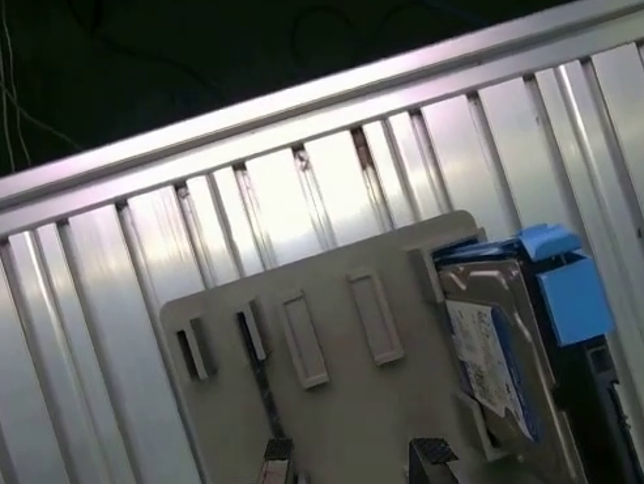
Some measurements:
**Work out how far the holder at (345, 407) is from pixel (642, 331). Measure in cm. Digits only.**
20.2

**How much farther away does pixel (325, 54) sit than the holder at (345, 407) (cm)? Digits only.**
86.8

**What is the distance between the camera and the disk at (494, 361) (cm)? Digits only.**
23.7

**the depth at pixel (378, 45) (cm)? Digits only.**
119.3

**Between pixel (642, 331) and pixel (541, 372), which is nearer the lens?**
pixel (541, 372)

**Work out how far pixel (541, 372) is from the disk at (494, 361). Measure in cm. Digits only.**
5.2

**Figure out whether pixel (257, 463) or pixel (51, 35) is nearer the camera.**
pixel (257, 463)

**How far is pixel (574, 187) to pixel (257, 463) (cm)? Digits only.**
27.1

